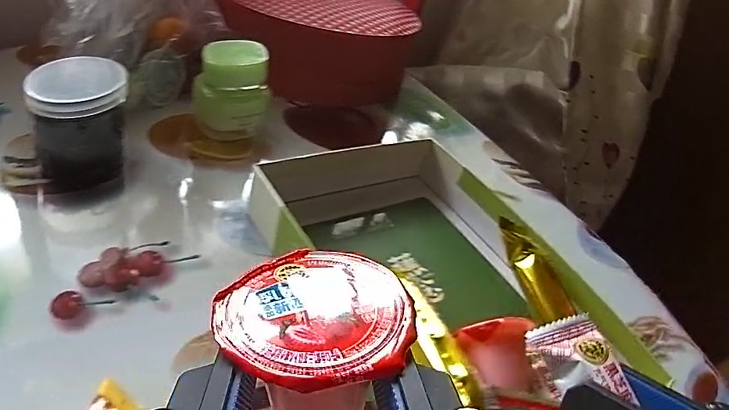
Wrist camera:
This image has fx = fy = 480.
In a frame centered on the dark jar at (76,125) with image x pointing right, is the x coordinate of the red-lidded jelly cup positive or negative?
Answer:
Positive.
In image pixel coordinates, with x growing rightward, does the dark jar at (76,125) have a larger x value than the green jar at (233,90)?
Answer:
No.
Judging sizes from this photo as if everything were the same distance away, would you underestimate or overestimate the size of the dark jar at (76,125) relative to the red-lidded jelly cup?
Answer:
Underestimate.
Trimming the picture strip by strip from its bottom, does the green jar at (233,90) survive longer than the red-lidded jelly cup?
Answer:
Yes.
